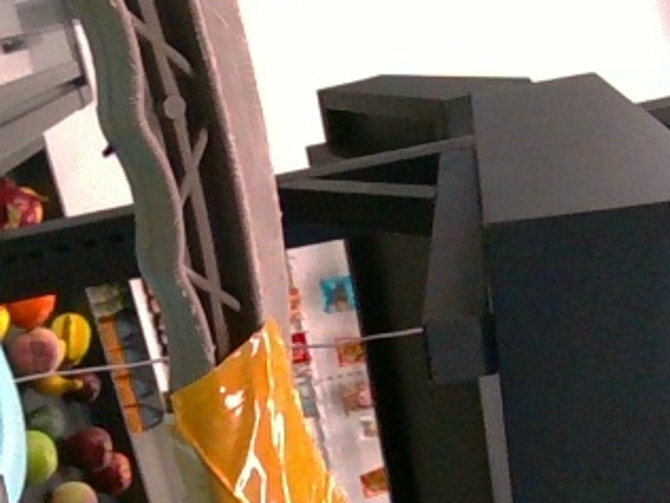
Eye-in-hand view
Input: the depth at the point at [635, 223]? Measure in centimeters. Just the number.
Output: 35.8
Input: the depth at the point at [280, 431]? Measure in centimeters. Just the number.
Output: 11.8
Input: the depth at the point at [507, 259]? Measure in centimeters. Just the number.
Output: 36.0
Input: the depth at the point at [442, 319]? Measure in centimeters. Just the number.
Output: 37.0
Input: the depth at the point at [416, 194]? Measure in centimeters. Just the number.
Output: 60.7
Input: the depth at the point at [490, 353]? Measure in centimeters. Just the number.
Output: 37.3
